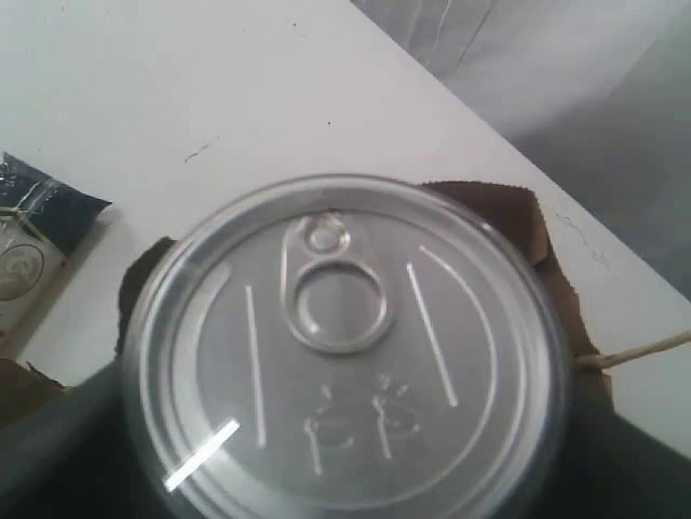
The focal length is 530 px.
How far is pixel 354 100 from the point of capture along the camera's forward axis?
1.765ft

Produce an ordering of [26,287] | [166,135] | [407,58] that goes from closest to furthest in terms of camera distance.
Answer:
[26,287] → [166,135] → [407,58]

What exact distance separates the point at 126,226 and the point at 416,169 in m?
0.27

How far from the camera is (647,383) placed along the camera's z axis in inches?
18.12

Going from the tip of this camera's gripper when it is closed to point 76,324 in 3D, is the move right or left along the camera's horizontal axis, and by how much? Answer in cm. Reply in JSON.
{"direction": "left", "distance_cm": 20.5}

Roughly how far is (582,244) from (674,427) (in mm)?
170

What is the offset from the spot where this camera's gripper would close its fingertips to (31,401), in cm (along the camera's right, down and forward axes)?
(-15.7, 5.2, 15.1)

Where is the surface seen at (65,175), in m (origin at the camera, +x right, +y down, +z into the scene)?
(-0.239, -0.052, 0.460)

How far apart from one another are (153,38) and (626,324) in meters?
0.52

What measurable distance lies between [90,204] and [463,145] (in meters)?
0.35

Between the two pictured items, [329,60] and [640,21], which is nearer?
[640,21]

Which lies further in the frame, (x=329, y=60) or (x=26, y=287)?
(x=329, y=60)

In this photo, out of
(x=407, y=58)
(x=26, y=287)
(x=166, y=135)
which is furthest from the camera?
(x=407, y=58)

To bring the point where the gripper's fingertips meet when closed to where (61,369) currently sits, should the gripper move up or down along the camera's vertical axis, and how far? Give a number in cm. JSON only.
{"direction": "down", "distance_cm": 6.7}

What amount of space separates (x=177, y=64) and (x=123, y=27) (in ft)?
0.22

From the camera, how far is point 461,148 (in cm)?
53.3

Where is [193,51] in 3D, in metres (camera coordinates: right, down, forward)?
(-0.150, -0.184, 0.534)

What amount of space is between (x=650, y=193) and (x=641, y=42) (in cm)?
16.3

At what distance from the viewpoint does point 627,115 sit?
1.710 feet

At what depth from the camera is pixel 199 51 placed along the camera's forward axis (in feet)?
1.75

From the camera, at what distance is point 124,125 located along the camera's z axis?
1.603ft

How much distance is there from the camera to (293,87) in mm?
534

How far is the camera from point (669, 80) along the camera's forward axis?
47.6 cm

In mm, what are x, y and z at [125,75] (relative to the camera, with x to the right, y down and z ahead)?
(-208, -153, 511)

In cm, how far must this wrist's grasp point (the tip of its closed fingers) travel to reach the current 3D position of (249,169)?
38.9

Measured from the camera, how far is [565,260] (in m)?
0.50
